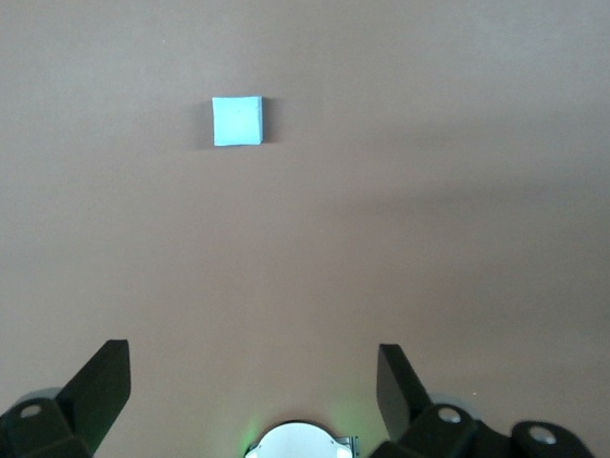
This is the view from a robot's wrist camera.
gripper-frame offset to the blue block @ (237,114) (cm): left 4.5, up 14.9, forward 38.7
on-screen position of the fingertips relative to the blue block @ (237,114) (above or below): below
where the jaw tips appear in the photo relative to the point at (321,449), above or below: above
